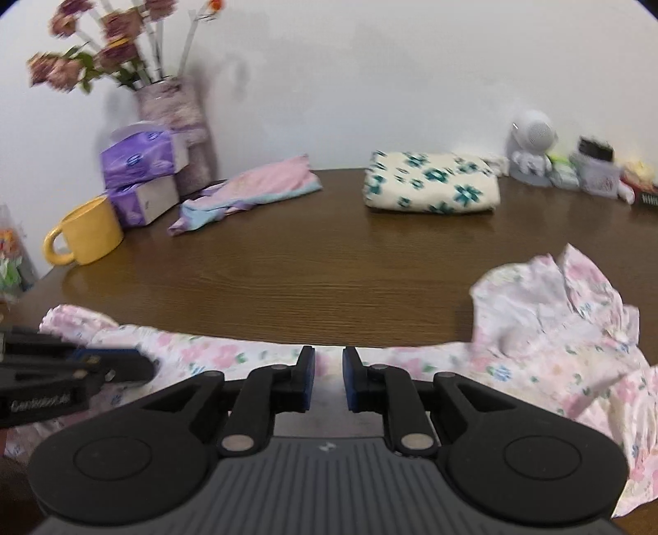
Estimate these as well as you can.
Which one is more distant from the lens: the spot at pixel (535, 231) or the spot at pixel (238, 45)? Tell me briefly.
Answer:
The spot at pixel (238, 45) is more distant.
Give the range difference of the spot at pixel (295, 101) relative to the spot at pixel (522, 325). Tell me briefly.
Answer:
Just about 349 millimeters.
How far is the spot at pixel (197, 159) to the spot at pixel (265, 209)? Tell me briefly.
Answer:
The distance is about 256 millimeters.
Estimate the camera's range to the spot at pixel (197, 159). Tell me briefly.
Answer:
I'd say 548 millimeters.
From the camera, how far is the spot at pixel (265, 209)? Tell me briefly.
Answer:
It's roughly 426 millimeters from the lens.
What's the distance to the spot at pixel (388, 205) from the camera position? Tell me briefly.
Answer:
348 millimeters, roughly.
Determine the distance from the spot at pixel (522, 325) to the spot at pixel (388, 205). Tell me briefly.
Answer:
The distance is about 219 millimeters.
